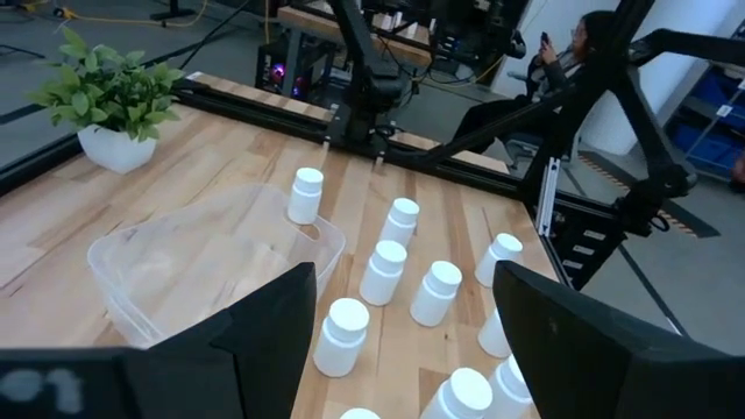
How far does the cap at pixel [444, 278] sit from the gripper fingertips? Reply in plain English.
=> About 30.3 cm from the cap at pixel [444, 278].
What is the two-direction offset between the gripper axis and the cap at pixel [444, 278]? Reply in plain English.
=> Shift 6.2 cm right and 14.7 cm down.
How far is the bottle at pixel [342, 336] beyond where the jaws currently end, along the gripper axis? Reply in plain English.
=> Close to 16.8 cm.
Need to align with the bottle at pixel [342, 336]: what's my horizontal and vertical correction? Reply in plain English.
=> Translate 3.8 cm left and 15.2 cm down.
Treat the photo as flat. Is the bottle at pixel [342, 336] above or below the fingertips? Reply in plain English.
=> The bottle at pixel [342, 336] appears below the fingertips in the photo.
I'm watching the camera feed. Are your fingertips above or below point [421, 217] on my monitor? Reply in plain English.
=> The fingertips appear below point [421, 217] in the picture.
